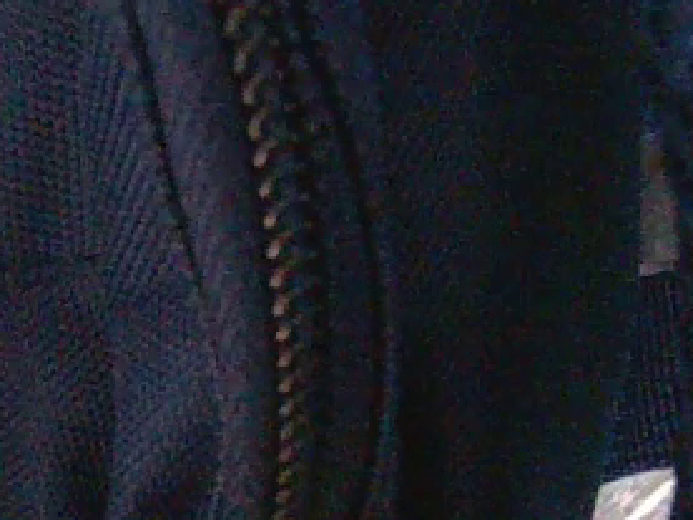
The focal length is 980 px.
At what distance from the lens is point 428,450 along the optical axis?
97 mm

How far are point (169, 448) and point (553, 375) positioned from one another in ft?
0.130

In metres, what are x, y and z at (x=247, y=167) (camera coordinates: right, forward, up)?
(-0.007, 0.070, 0.006)

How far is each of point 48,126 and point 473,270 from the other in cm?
4.2

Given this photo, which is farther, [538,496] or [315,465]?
[538,496]

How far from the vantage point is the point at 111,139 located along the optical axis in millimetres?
80

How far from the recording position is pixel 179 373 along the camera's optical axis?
0.081 m

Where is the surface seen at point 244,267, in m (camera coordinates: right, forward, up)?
(-0.007, 0.071, -0.001)

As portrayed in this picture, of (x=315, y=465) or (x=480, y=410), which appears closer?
(x=315, y=465)

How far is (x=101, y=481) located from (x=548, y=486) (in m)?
0.044

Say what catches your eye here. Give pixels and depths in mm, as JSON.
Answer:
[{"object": "zip", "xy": [274, 202], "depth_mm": 70}]

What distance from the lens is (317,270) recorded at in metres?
0.073

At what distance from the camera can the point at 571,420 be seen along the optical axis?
0.329 feet

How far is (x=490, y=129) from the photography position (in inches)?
3.75

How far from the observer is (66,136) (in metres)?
0.083

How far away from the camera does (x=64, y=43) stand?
8.1 centimetres

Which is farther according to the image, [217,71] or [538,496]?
[538,496]
